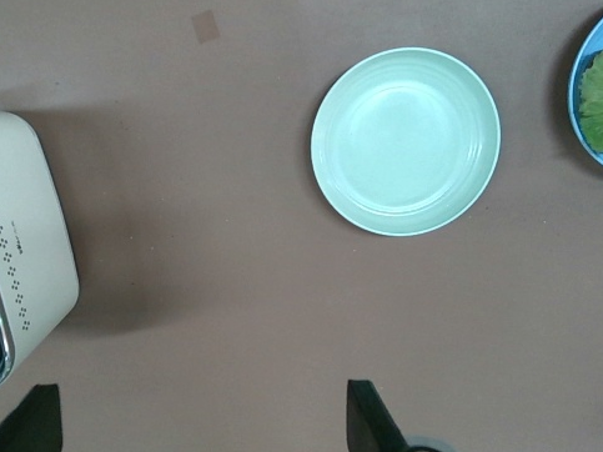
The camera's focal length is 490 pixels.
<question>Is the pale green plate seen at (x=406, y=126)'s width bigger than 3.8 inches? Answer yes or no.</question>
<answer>Yes.</answer>
